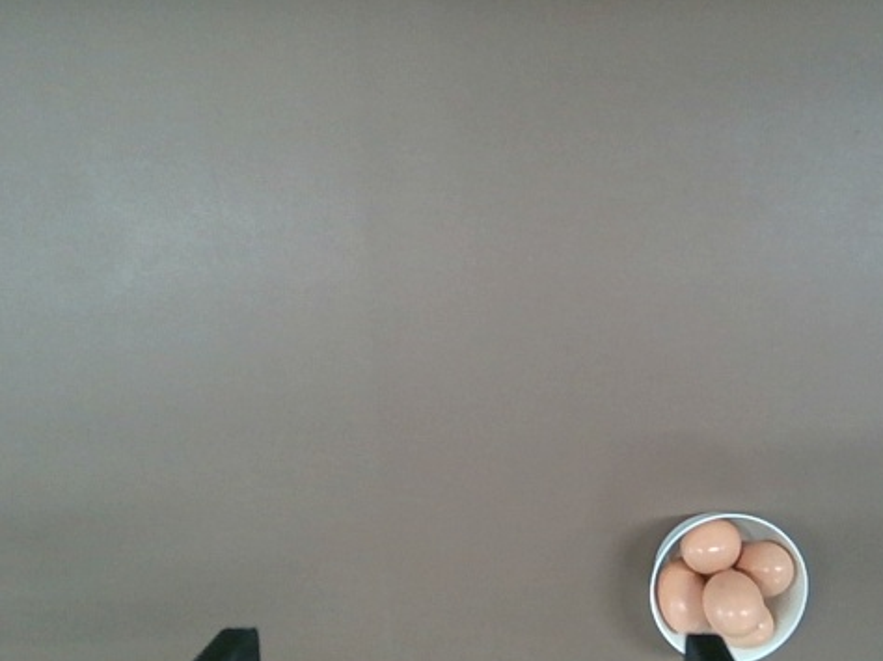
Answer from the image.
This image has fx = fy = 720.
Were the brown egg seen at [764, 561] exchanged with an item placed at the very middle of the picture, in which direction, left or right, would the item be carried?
right
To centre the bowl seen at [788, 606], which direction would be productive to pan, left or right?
right
